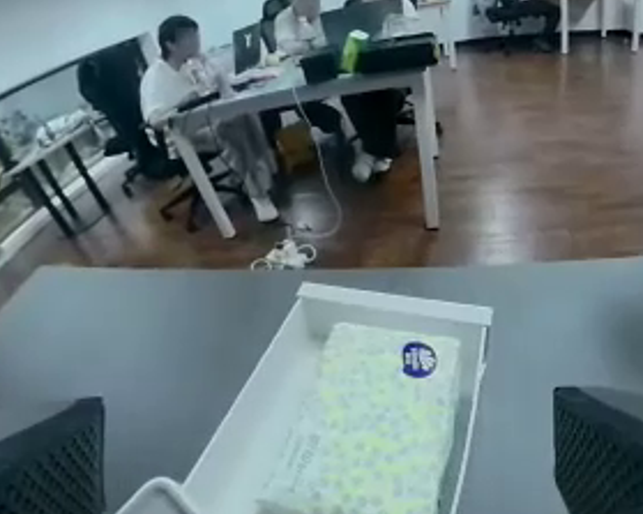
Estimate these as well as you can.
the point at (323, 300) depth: 0.3 m
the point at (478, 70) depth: 2.9 m
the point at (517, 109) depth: 2.2 m
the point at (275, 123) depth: 2.2 m
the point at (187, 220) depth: 2.2 m
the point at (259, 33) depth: 1.6 m
